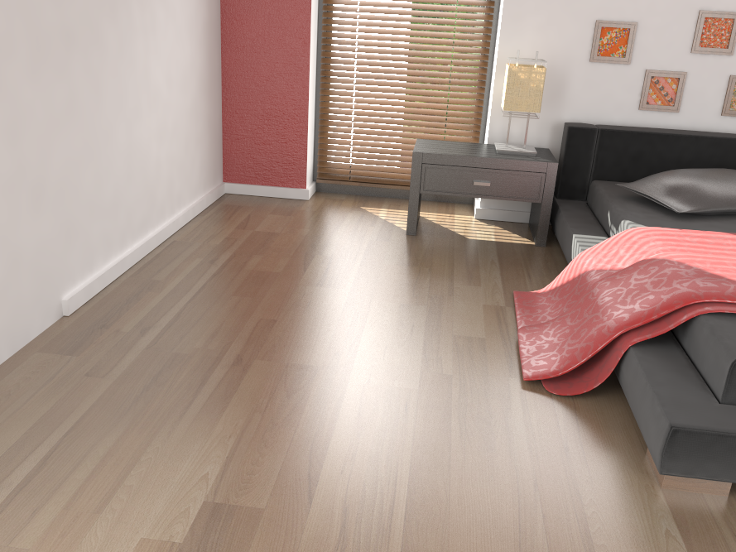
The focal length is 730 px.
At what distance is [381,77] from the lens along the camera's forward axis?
420 centimetres

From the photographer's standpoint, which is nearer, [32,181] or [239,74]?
[32,181]

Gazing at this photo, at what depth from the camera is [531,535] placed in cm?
162

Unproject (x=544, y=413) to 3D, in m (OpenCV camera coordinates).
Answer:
(0.51, 0.40, 2.14)

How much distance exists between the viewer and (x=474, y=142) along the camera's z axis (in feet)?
13.9

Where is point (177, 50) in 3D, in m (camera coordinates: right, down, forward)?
(-0.89, -1.05, 3.43)

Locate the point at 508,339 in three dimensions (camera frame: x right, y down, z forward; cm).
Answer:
(50, 23, 261)

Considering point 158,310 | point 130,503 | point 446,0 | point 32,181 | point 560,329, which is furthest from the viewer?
point 446,0

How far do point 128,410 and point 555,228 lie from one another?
238 cm

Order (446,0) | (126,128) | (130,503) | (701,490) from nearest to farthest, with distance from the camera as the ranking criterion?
(130,503)
(701,490)
(126,128)
(446,0)

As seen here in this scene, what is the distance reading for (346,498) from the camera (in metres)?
1.71

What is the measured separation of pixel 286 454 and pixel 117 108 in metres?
1.68

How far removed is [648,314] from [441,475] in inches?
33.0

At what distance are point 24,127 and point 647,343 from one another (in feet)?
6.53

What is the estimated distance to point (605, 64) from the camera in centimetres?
378

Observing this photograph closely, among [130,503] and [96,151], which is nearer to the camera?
[130,503]

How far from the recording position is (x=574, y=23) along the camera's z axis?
3737 millimetres

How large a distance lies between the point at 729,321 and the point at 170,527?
5.17 feet

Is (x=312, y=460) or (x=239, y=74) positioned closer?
(x=312, y=460)

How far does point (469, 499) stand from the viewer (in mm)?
1733

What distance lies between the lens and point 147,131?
317cm

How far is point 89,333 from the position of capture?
2.45 m

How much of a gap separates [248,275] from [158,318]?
0.55 metres
